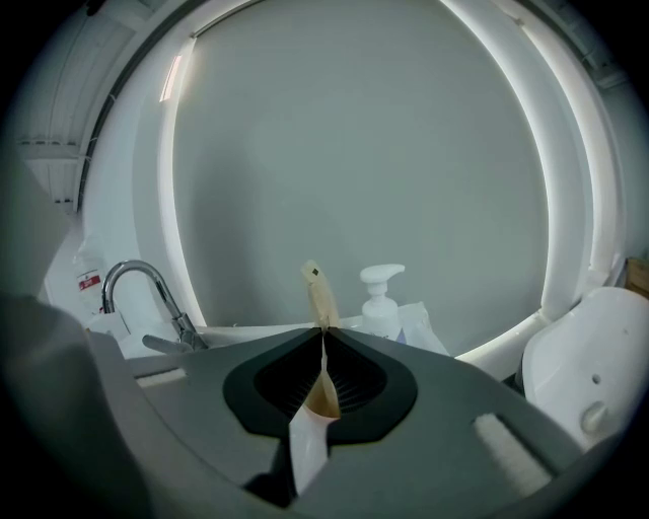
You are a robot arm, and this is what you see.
Q1. How far into the scene is the pump bottle at (380,301), counting from the camera?
A1. 6.9 in

Q2. Tell me the distance between the spot at pixel (388,213) and the pump bottle at (380,301).
A2. 10.2 in

Q3. what depth is the spot at pixel (388,213) at
A3. 14.1 in

Q4. Tell me how far into the scene the spot at pixel (444,248) sits, measured from the camera.
A4. 14.1 in

Q5. distance from the spot at pixel (218,344) to the spot at pixel (445,317)?
A5. 25.1 in

Q6. From the camera, how far is the spot at pixel (445,317)?
A6. 15.3 in

Q7. Is the distance from the camera to the spot at pixel (242,263) smaller than the distance from the camera to the spot at pixel (218,344)?
A7. No

